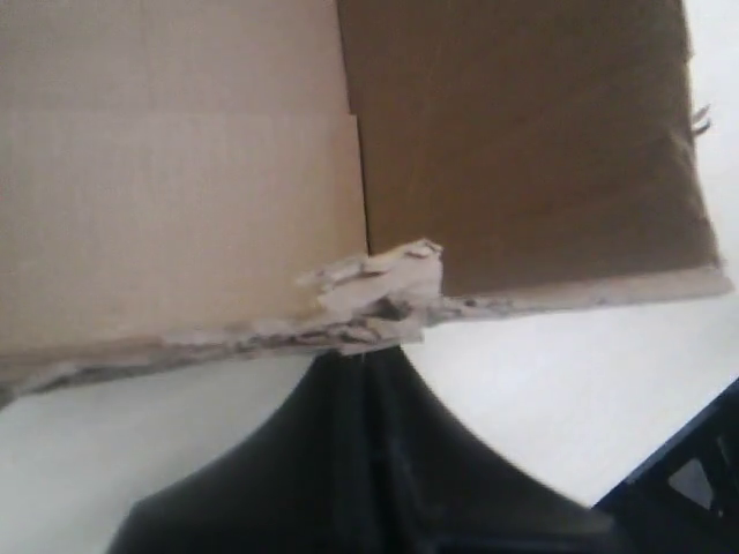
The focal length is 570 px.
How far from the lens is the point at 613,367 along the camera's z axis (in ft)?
1.10

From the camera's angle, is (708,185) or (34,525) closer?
(34,525)

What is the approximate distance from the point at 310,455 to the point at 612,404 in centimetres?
30.7

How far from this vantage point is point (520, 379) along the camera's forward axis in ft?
1.03

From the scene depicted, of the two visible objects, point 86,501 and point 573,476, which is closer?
point 86,501

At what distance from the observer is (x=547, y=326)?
1.068 feet

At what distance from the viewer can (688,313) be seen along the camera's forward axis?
362 mm

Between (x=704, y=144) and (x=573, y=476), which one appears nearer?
(x=573, y=476)

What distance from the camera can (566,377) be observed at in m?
0.32

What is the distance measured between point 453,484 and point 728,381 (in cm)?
37.3

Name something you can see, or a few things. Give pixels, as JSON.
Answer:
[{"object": "wide box", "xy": [173, 173]}]

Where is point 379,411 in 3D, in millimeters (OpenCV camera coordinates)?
(2, 25, 89)

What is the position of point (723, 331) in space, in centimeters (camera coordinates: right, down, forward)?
(22.8, 5.2, 36.8)

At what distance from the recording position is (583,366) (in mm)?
329

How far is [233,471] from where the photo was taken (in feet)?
0.21

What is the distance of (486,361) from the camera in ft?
1.01

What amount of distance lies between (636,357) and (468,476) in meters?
0.32

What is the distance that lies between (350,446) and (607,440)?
0.30 m
